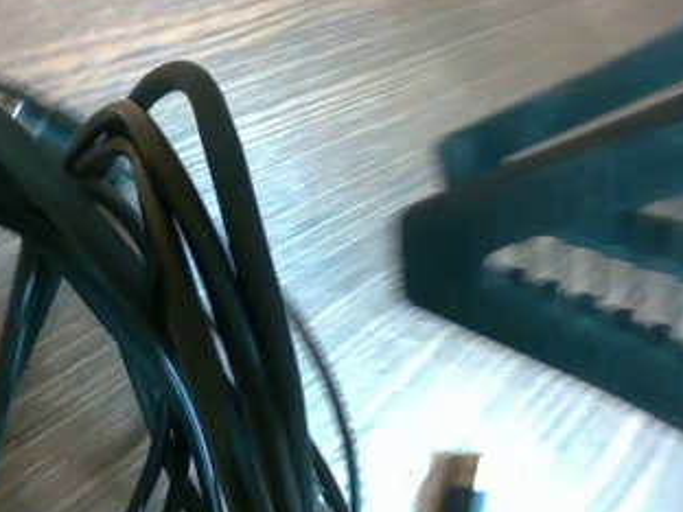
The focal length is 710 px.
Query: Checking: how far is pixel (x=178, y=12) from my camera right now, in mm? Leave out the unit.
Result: 201
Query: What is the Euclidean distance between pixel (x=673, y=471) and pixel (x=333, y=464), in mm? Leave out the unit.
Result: 251
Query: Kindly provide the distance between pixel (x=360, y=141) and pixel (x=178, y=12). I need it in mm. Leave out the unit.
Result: 75
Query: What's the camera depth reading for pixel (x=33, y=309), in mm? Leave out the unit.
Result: 151
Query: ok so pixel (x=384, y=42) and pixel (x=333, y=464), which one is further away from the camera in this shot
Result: pixel (x=384, y=42)
